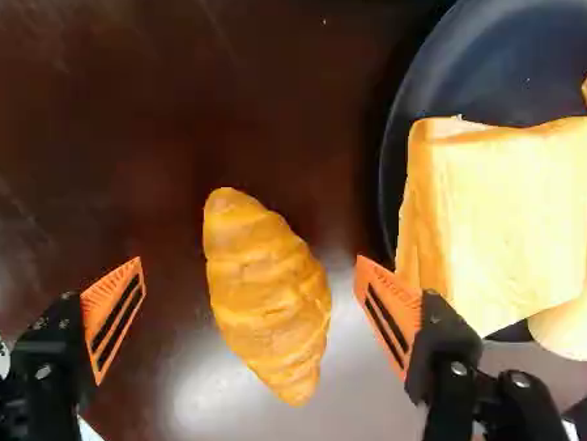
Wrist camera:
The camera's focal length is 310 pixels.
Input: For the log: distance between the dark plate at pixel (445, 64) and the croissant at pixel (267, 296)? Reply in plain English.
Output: Going straight from the dark plate at pixel (445, 64) to the croissant at pixel (267, 296) covers 6.4 inches.
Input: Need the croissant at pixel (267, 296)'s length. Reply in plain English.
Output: The maximum extent of the croissant at pixel (267, 296) is roughly 4.7 inches.
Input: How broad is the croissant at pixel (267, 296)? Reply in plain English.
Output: The span of the croissant at pixel (267, 296) from edge to edge is 2.6 inches.
